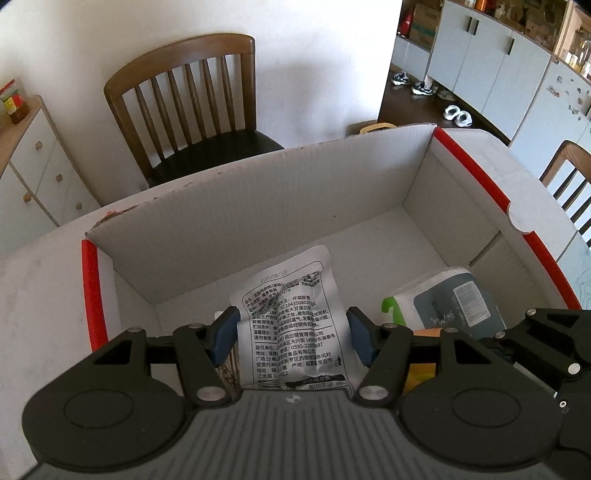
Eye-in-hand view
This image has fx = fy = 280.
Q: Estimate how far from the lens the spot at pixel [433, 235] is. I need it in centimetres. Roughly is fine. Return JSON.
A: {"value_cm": 25}
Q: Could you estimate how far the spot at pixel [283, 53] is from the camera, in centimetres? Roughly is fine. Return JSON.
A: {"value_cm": 77}
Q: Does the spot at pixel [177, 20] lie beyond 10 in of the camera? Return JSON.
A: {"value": true}
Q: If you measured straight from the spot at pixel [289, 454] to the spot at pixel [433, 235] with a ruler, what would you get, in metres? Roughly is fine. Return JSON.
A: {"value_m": 0.26}
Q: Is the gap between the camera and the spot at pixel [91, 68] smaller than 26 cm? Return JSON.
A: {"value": false}
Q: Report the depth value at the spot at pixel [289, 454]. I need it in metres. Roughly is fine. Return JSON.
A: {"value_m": 0.04}
